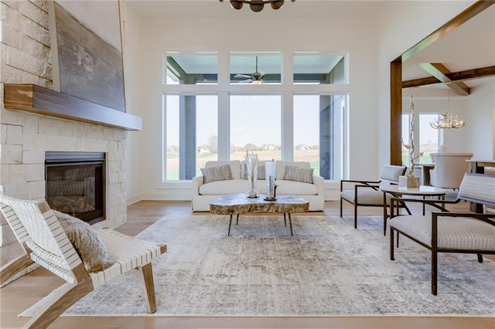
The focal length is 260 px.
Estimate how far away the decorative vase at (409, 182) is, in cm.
309.0
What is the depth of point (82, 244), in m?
1.360
